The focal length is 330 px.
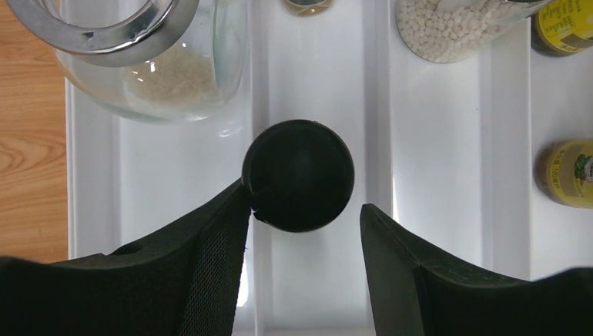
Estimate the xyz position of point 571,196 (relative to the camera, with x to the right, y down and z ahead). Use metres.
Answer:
(0.167, 0.017, 0.194)

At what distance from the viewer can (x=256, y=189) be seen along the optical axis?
12.4 centimetres

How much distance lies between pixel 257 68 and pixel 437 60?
0.12 m

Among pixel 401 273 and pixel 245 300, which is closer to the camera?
pixel 401 273

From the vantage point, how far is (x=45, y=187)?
0.23 m

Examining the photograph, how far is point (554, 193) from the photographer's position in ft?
0.68

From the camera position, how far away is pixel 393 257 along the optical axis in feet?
0.31

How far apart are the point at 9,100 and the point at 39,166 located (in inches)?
1.94

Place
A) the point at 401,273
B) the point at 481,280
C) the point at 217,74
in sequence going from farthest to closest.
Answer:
1. the point at 217,74
2. the point at 401,273
3. the point at 481,280

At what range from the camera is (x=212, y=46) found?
15.0 centimetres

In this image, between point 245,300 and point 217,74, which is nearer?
point 217,74

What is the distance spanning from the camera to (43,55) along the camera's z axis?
22.9 cm

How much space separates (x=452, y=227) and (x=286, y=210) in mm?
150

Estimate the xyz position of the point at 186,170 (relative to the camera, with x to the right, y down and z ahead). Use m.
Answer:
(-0.074, 0.002, 0.226)

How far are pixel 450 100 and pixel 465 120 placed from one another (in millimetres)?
17

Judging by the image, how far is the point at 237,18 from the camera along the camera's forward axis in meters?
0.17

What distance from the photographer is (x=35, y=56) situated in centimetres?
23.0

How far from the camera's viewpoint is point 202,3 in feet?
0.45

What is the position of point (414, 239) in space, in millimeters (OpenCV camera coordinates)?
(36, 22, 100)

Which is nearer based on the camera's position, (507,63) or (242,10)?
(242,10)

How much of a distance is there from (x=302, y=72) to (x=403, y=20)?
7.2cm

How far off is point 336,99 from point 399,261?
0.503 ft

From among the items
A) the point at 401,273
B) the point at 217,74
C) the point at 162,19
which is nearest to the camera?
the point at 401,273
